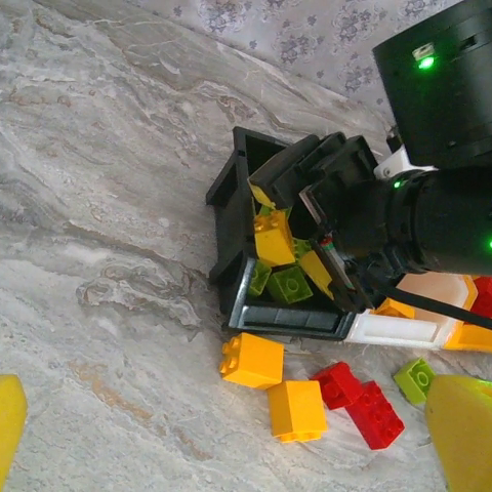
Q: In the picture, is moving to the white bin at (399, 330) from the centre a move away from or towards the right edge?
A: Towards
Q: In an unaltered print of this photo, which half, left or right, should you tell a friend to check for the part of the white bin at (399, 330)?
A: Right
